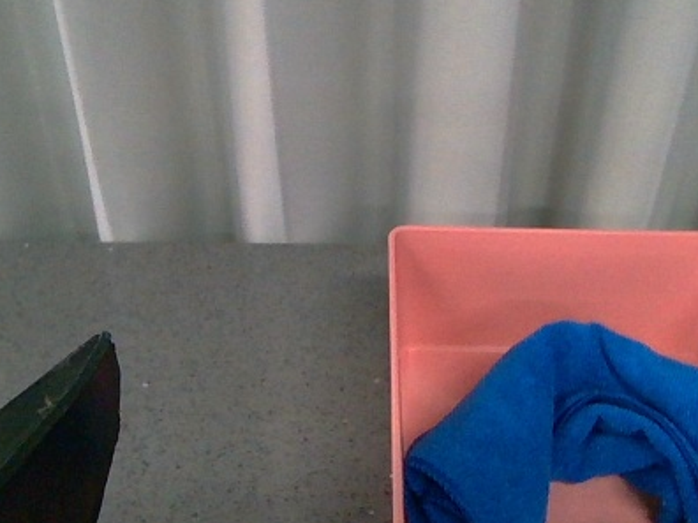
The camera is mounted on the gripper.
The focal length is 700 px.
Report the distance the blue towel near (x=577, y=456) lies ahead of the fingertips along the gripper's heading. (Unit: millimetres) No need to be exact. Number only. 215
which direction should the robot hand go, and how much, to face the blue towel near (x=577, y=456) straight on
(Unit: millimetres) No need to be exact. 138 right, then 287 down
